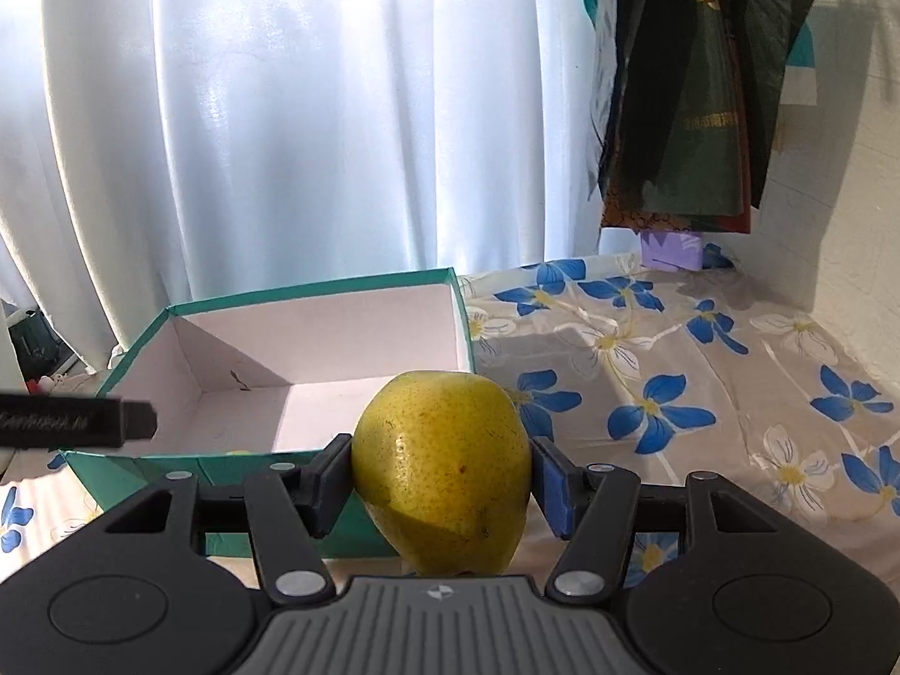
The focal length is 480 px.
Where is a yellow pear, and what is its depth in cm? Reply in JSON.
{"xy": [439, 450], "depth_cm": 11.0}
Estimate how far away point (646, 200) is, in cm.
41.7
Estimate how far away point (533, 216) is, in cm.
63.1
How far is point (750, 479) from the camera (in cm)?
29.8
